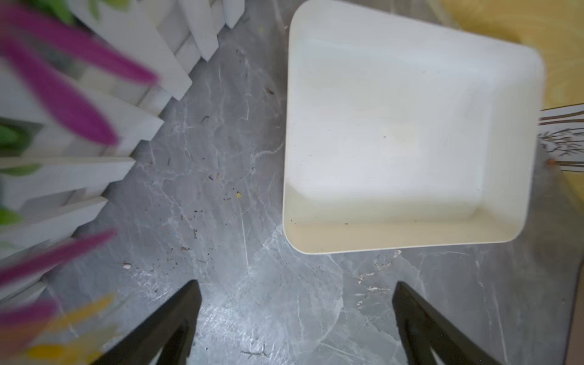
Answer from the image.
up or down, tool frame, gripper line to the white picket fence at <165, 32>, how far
In the gripper's frame, the white picket fence at <165, 32> sits relative to its pointing line, up or down, at 10.5 centimetres up.

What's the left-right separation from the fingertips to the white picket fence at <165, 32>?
Seen from the wrist camera, the white picket fence at <165, 32> is offset from the fingertips by 7.2 centimetres left.

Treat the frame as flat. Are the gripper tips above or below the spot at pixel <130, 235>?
The gripper tips appear below the spot at pixel <130, 235> in the frame.

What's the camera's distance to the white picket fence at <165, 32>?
The white picket fence at <165, 32> sits 11.5 centimetres from the camera.

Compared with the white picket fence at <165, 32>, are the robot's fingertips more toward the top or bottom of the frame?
The robot's fingertips are nearer the bottom of the frame than the white picket fence at <165, 32>.

